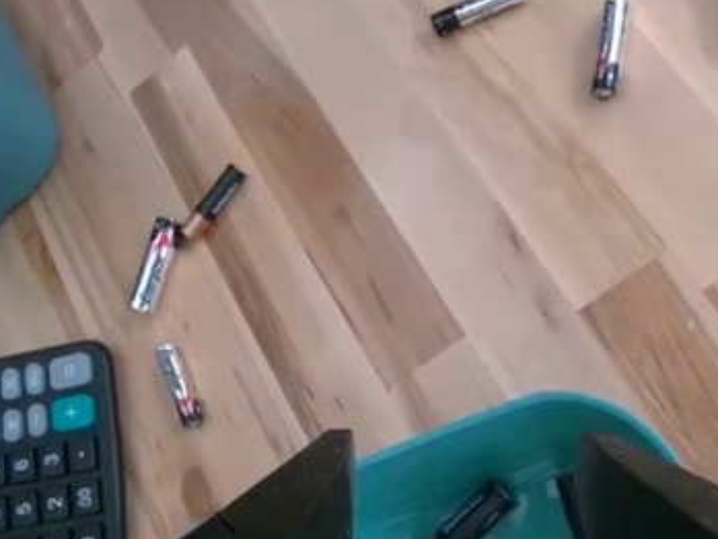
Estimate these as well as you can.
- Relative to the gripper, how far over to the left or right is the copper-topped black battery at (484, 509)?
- right by 19mm
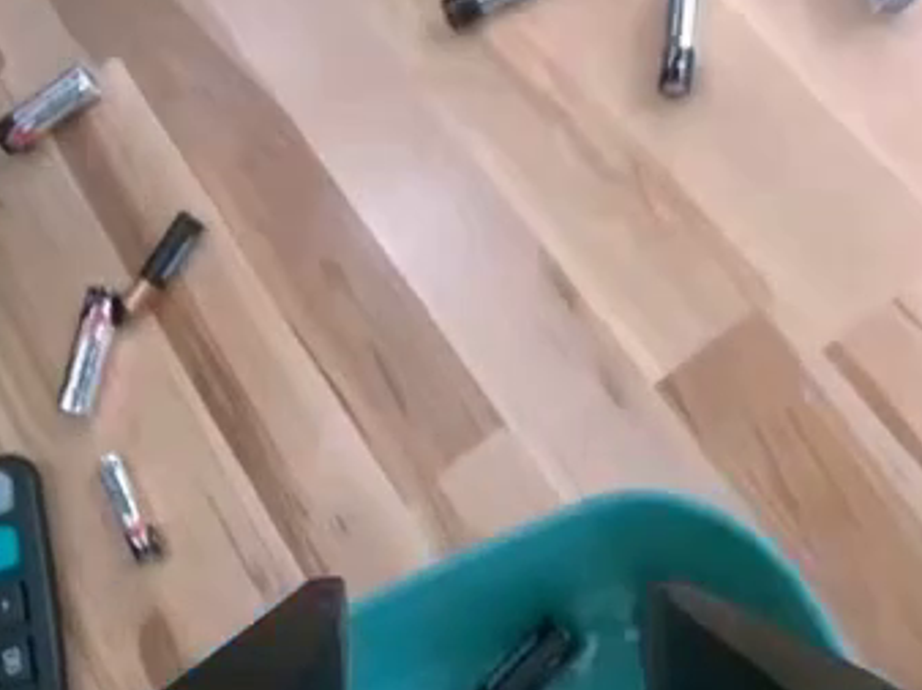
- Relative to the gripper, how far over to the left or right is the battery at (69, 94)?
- left by 159mm
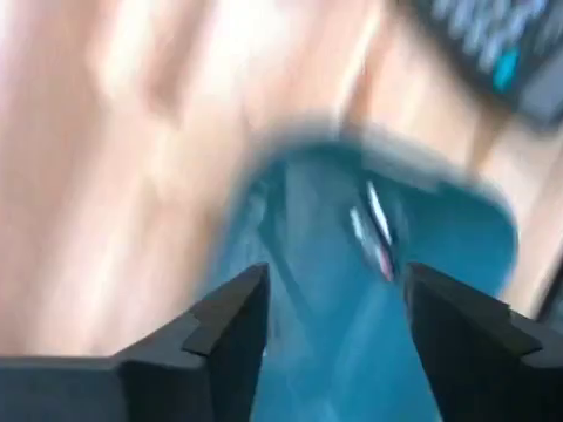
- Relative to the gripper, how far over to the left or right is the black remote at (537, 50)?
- right by 130mm
